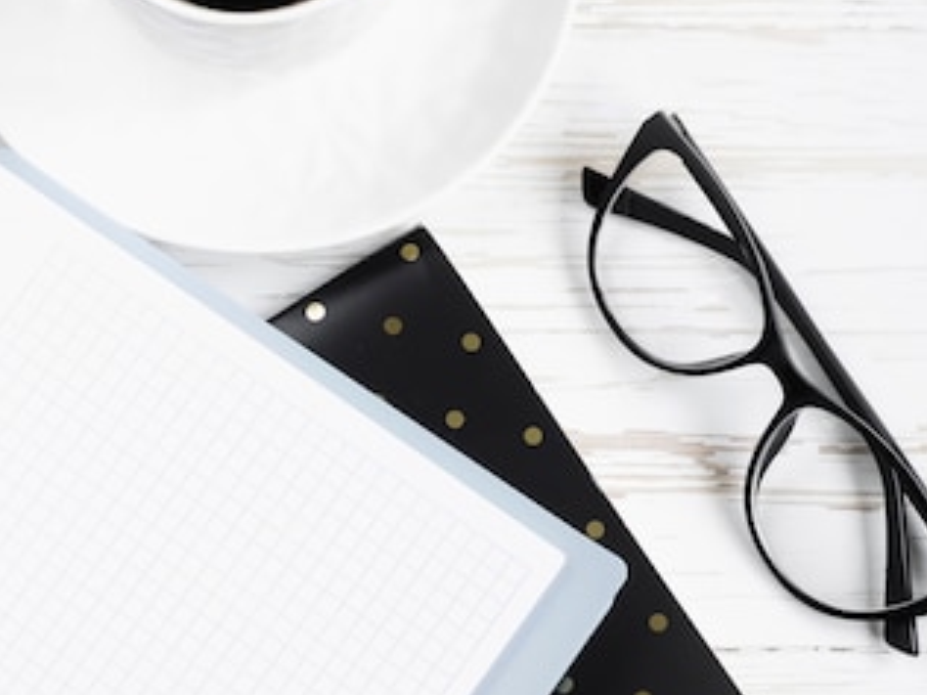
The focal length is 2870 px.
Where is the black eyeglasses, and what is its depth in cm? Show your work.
Position in the image: (819, 420)
Opposite edges: (620, 162), (913, 649)
Size in the image = √((913 - 620)² + (649 - 162)²) = 568 px
Actual size ≈ 13.6 cm
Depth = focal length × actual size / size in the image = 2870 × 13.6 / 568 = 68.7 cm
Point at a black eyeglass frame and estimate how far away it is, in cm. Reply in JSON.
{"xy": [787, 382], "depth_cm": 67.4}
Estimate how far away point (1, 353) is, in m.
0.636
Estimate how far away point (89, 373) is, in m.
0.640
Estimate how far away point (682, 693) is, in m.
0.672
